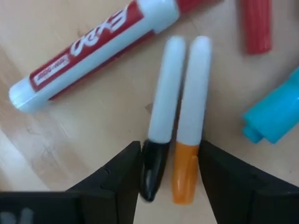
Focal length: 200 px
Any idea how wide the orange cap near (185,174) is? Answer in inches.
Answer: roughly 0.5 in
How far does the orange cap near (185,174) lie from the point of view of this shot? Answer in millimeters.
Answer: roughly 98 mm
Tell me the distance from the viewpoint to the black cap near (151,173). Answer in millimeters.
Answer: roughly 99 mm
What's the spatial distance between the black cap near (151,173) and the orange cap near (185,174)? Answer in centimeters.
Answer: roughly 1.7 cm
